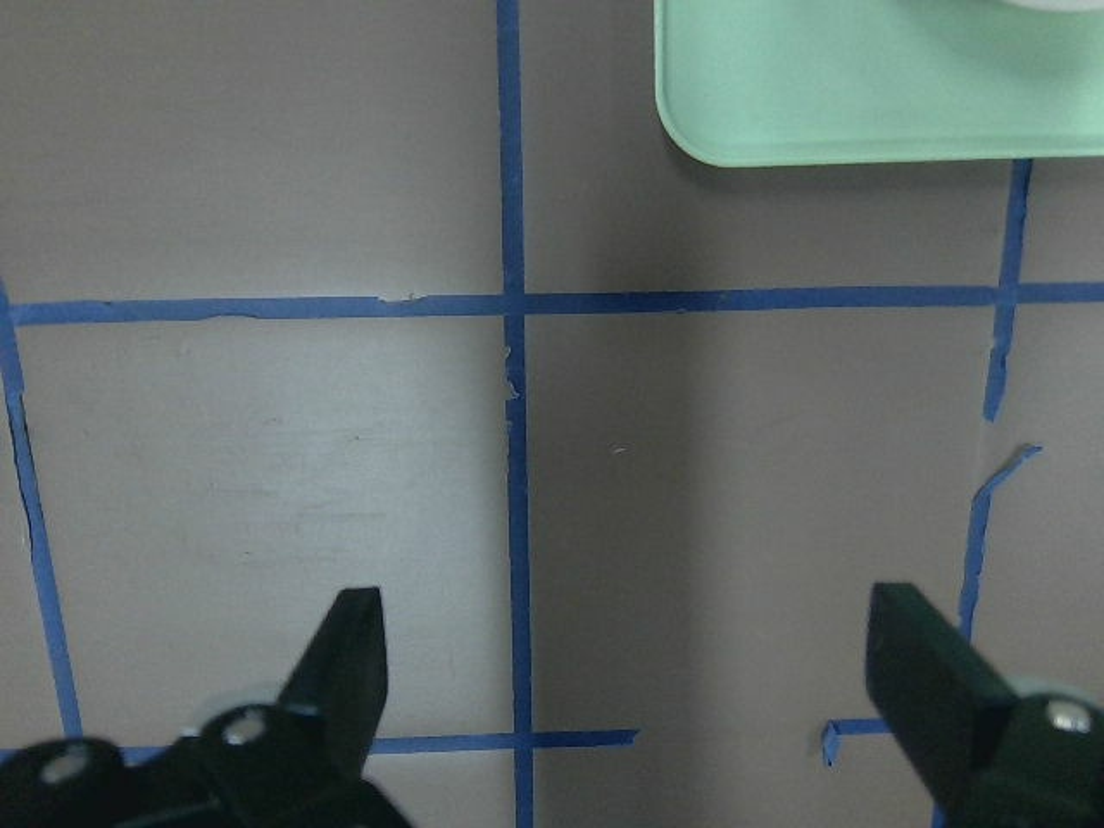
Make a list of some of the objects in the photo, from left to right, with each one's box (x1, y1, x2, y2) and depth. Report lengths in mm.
blue tape: [0, 285, 83, 737], 385 mm
blue tape: [0, 730, 638, 764], 447 mm
blue tape: [12, 295, 505, 326], 386 mm
blue tape: [497, 0, 535, 828], 391 mm
blue tape: [526, 286, 997, 316], 392 mm
light green plastic tray: [656, 0, 1104, 166], 365 mm
blue tape: [821, 718, 890, 768], 452 mm
blue tape: [959, 445, 1042, 640], 421 mm
blue tape: [983, 159, 1032, 423], 386 mm
blue tape: [1019, 283, 1104, 304], 395 mm

